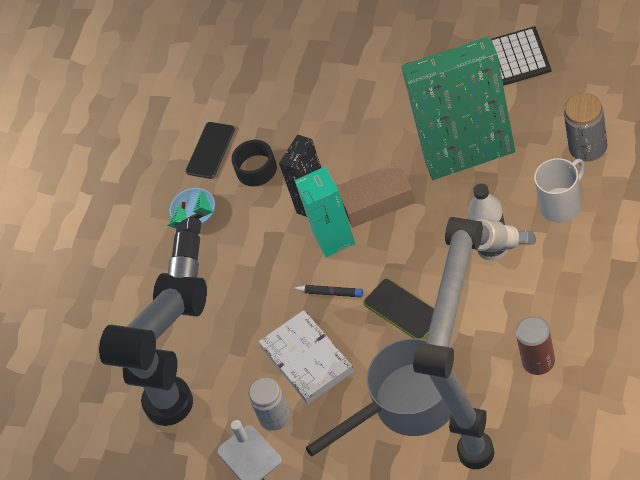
Operator: How far is the mug at (559, 189) located from the surface at (371, 404)? (Unit: feet) A rough figure will do. Tell me briefly.
Robot: About 2 ft, straight-line.
Operator: Tell me how far into the scene the jar at (269, 404) sits, measured from the camera. (Unit: feet) A rough figure will do. Tell me briefly.
Robot: 12 ft or so.
Operator: What's the camera's distance to the box at (459, 107)? (Unit: feet) A rough figure will do. Tell me briefly.
Robot: The camera is 13 ft from the box at (459, 107).
Operator: Depth estimate for the mug at (559, 189), please. (Unit: feet) A rough figure will do. Tell me briefly.
Robot: It's about 13 ft away.
Operator: Find the distance between the surface at (408, 108) and the camera. (Unit: feet) A rough figure will do. Tell me briefly.
Robot: I'd estimate 14 ft.
Operator: How far from the surface at (379, 362) is the box at (459, 107)? (Unit: feet) A rough figure will do. Tell me briefly.
Robot: roughly 2 ft
